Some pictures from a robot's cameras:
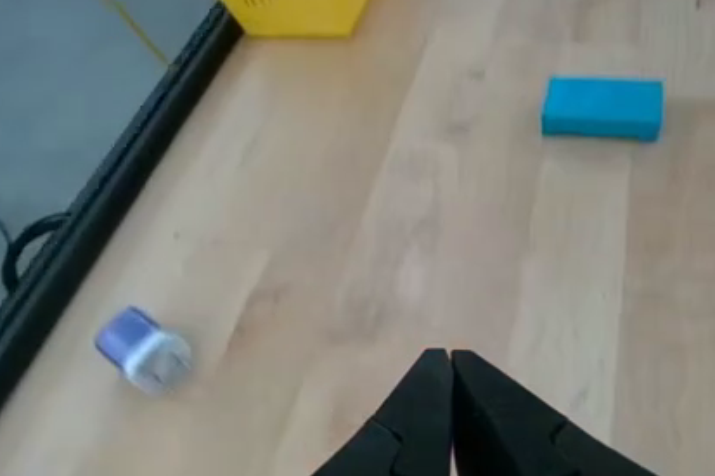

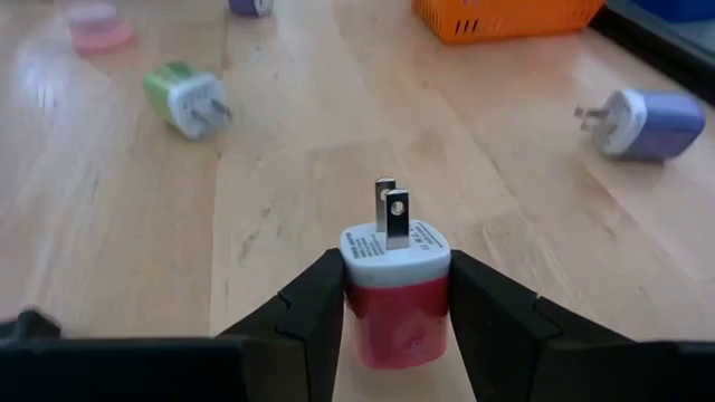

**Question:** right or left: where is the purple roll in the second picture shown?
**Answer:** Right.

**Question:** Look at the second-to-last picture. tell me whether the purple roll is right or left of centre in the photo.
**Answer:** Left.

